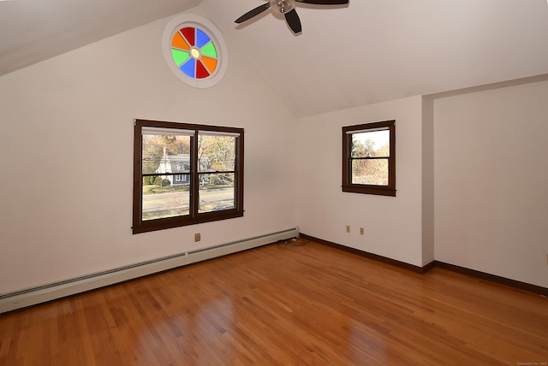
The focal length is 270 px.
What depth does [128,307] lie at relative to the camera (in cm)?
277

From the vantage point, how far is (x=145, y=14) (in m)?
3.05

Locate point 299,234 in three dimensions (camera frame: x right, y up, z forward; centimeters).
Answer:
(50, -103, 536)

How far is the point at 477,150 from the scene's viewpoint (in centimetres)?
342

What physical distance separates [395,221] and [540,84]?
2217mm

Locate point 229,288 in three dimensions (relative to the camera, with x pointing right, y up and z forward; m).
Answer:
(-0.52, -1.25, 3.18)

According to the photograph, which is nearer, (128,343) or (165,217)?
(128,343)

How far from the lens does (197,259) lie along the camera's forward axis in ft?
13.0

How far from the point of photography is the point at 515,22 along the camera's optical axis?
2.37 metres

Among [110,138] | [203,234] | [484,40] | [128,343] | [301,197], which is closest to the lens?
[128,343]

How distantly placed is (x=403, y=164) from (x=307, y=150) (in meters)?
1.85

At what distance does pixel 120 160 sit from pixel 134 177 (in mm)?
263

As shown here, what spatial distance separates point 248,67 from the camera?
4.51 metres

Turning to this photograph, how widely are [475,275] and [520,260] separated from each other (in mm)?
522

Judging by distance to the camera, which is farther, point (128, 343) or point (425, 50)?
point (425, 50)

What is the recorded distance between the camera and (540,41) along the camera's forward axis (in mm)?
2434

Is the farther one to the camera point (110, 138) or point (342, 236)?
point (342, 236)

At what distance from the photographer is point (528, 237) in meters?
3.07

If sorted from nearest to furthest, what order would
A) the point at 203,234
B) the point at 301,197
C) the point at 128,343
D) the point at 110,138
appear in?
the point at 128,343 → the point at 110,138 → the point at 203,234 → the point at 301,197

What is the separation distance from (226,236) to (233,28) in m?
3.17

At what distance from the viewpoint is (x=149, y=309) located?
273cm

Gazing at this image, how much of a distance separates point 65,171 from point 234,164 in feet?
7.35

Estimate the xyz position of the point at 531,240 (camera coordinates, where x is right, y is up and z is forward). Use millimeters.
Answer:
(2923, -657, 3059)
